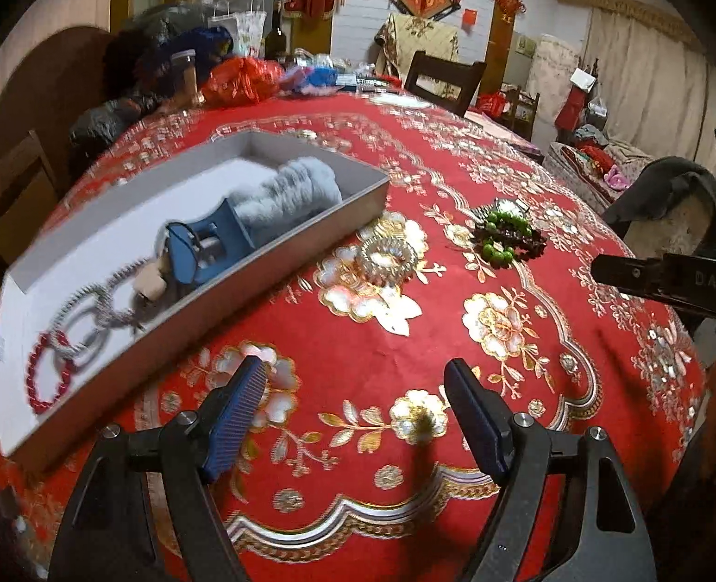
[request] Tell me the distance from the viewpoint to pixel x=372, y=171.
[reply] Roughly 22.0 cm.
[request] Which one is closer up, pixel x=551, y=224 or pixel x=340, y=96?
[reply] Pixel x=551, y=224.
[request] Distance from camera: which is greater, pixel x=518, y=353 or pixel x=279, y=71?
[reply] Pixel x=279, y=71.
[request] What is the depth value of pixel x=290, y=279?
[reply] Roughly 17.8 cm.
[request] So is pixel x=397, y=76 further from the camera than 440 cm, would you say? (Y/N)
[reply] N.
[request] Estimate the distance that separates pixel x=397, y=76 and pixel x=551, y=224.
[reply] Roughly 281.5 cm.
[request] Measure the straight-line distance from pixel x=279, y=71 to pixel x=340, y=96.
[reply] Roughly 18.9 cm.
